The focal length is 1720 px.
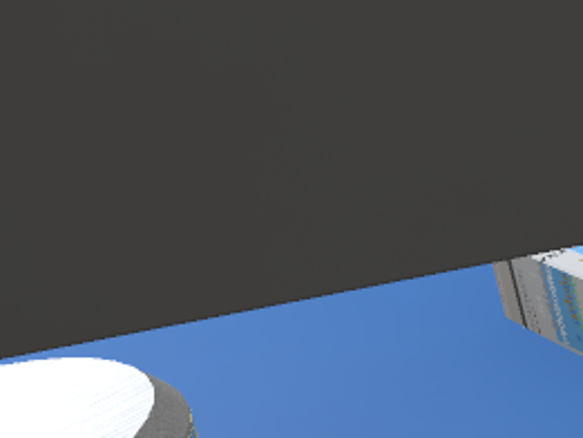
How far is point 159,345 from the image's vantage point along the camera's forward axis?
616 millimetres

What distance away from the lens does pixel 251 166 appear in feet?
1.25

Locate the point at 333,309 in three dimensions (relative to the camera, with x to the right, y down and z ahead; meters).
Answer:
(0.015, 0.031, 0.604)

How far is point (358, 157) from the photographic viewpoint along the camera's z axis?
1.242ft

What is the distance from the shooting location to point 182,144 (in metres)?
0.38

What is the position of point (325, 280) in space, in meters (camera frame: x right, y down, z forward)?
(0.007, 0.014, 0.388)

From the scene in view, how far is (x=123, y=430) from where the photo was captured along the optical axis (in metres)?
0.23

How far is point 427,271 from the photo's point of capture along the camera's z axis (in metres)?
0.38

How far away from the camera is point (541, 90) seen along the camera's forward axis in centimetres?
36.8

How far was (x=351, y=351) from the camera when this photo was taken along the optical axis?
559 millimetres

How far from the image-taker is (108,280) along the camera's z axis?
396 millimetres
